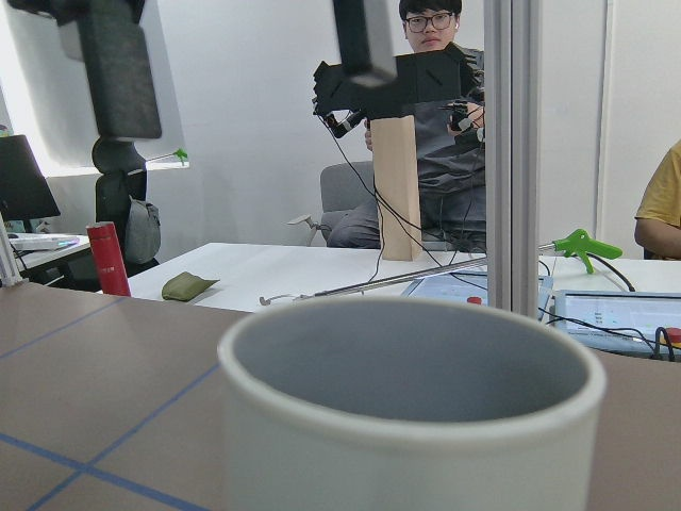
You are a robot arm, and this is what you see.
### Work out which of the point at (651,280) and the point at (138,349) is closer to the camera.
point at (138,349)

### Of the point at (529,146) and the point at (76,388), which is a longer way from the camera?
point at (76,388)

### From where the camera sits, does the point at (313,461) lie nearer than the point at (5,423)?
yes

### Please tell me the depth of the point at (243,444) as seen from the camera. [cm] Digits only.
9.5

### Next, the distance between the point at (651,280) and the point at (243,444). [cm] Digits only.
121.7

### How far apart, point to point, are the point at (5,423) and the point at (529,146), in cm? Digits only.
75.2

